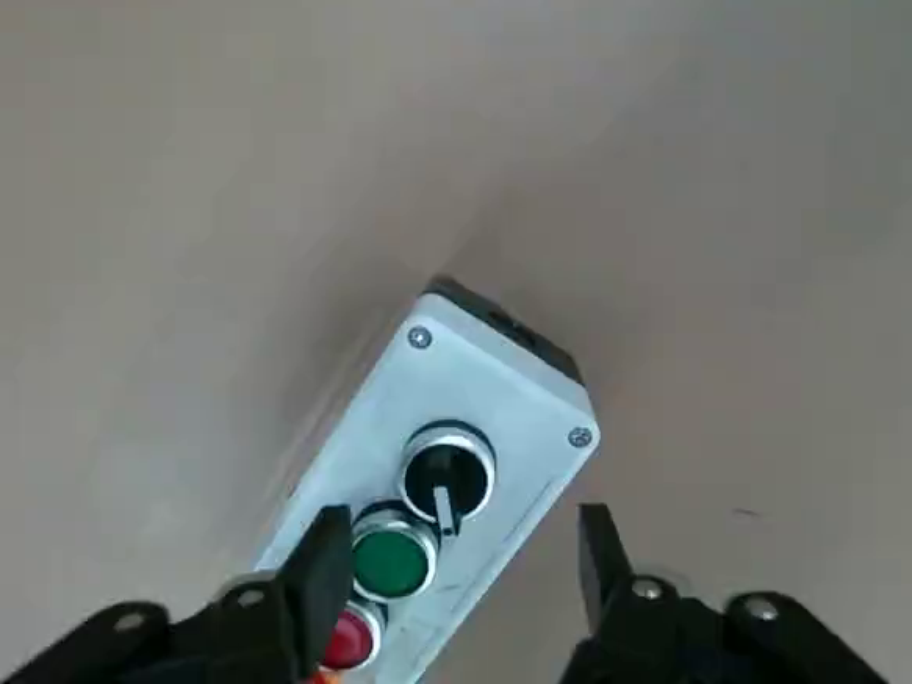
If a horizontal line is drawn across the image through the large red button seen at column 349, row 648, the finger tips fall above it.
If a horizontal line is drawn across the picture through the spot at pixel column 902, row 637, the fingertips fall above it.
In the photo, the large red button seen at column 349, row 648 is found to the left of the gripper.
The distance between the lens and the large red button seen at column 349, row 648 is 7.4 inches.
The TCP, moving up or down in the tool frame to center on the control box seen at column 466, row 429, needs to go 0.7 inches up.
